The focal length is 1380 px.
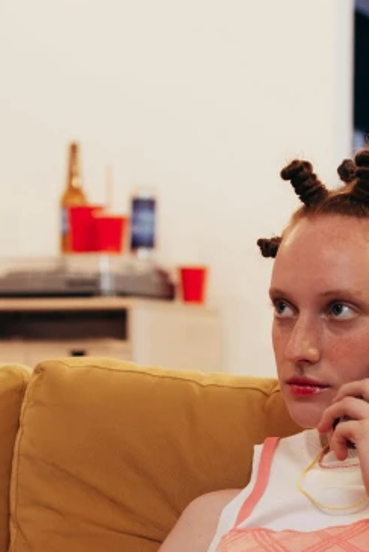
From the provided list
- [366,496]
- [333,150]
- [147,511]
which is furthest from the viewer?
[333,150]

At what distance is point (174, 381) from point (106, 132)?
2747mm

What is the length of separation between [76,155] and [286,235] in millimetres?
2822

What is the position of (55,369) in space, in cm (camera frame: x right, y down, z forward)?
(-18, 13, 194)

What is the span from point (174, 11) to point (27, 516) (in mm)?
2828

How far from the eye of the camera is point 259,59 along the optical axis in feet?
14.2

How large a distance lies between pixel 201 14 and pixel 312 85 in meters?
0.45

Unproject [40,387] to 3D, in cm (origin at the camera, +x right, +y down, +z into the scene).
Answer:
(-20, 16, 193)

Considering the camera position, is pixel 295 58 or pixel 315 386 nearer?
pixel 315 386

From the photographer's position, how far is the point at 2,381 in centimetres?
199

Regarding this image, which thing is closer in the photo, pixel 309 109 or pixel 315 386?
pixel 315 386

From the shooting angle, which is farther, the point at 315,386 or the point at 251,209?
the point at 251,209

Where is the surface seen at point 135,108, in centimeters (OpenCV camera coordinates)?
(-16, -54, 451)

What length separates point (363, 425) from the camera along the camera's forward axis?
146cm

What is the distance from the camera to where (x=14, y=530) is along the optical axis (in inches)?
74.6

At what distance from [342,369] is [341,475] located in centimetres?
12

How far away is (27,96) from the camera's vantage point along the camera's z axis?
4627mm

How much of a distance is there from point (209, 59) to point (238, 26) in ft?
0.45

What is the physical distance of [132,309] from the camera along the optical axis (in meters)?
3.92

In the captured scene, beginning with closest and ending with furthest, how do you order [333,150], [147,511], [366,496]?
[366,496] < [147,511] < [333,150]

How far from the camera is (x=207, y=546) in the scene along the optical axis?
1594mm

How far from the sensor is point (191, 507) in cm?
164

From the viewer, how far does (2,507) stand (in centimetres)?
193
